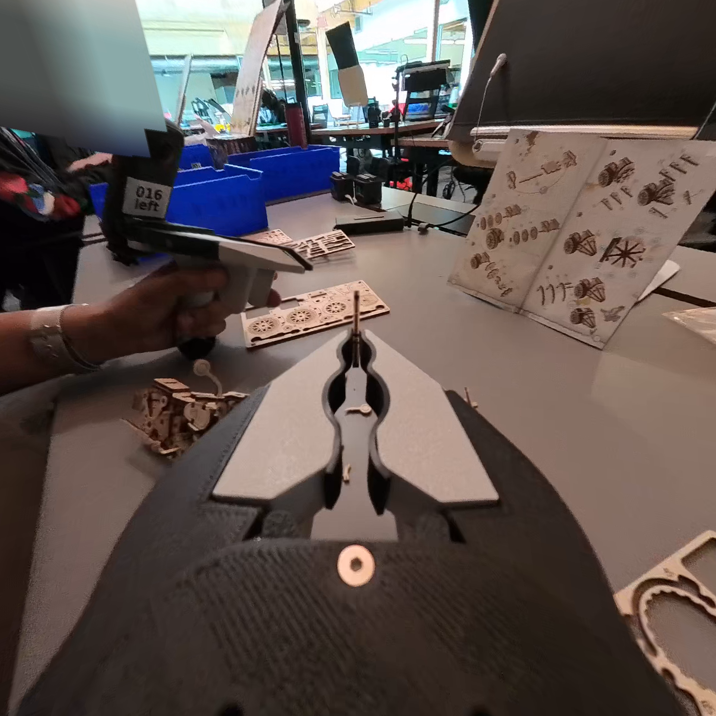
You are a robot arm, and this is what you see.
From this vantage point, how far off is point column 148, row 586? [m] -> approximately 0.051 metres
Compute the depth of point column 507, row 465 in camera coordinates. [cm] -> approximately 7.1 centimetres
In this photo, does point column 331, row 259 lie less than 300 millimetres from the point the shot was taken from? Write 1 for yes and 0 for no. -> 0
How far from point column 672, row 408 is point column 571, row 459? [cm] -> approximately 10.0 centimetres
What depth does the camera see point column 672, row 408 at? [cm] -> approximately 22.1 centimetres
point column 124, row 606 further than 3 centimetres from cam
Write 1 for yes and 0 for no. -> 1
